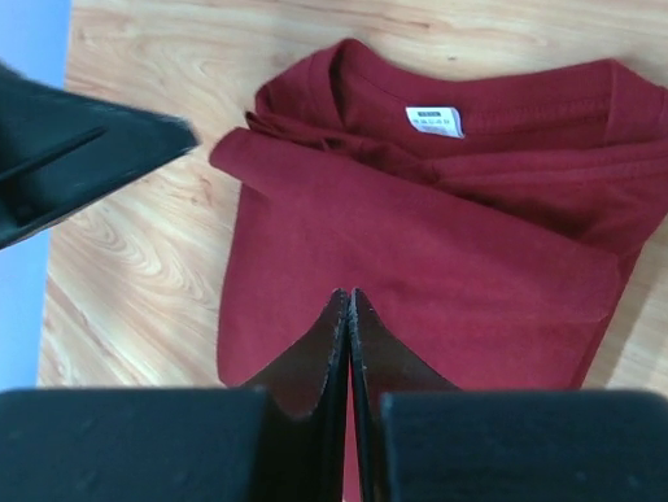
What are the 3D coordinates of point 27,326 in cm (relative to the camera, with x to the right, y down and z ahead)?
(-41.0, 10.1, 68.7)

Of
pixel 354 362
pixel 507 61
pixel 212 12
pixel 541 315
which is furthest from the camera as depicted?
pixel 212 12

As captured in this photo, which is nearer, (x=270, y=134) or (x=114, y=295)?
(x=270, y=134)

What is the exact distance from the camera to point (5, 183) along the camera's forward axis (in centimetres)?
20.4

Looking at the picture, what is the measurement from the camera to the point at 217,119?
1.271 ft

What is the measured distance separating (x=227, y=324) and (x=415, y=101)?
19.5 centimetres

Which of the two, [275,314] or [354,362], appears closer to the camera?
[354,362]

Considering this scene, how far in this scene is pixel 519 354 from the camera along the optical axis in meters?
0.21

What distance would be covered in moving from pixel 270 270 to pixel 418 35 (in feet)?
0.54

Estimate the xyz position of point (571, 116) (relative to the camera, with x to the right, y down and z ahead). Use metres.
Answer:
(0.104, -0.059, 0.213)

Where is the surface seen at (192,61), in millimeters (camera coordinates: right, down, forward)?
(-114, -153, 403)

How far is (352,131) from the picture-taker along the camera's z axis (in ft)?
0.96

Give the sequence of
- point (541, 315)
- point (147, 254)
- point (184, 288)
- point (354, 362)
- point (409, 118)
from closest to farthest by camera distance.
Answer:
point (354, 362) < point (541, 315) < point (409, 118) < point (184, 288) < point (147, 254)

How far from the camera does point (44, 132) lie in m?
0.21

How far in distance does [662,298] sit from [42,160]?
0.860 feet

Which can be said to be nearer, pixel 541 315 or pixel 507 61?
pixel 541 315

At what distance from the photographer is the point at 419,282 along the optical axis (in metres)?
0.24

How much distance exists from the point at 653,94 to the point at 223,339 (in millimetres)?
290

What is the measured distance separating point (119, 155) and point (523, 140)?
0.18 m

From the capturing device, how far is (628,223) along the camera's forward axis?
0.19 metres

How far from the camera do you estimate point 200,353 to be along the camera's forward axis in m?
0.42

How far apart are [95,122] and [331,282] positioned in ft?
0.47

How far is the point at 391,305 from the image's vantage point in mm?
254
